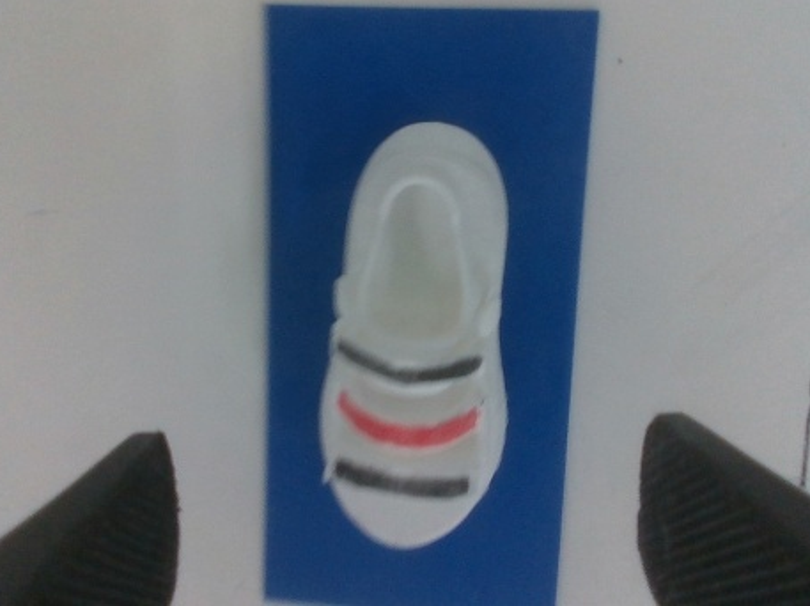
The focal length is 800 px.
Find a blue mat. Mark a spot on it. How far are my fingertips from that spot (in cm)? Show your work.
Where the fingertips would meet: pixel (410, 496), depth ≈ 11.9 cm
Blue mat: pixel (296, 179), depth ≈ 24.6 cm
Forward = object depth - fingertip depth = 24.6 - 11.9 = 12.7 cm
Right of the fingertips ≈ -3.1 cm
Down from the fingertips ≈ -6.4 cm
Straight-line distance = √(forward² + right² + down²) = √(12.7² + (-3.1)² + (-6.4)²) = 14.6 cm
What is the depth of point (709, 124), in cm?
22.8
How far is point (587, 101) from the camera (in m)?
0.230
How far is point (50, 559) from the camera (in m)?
0.085
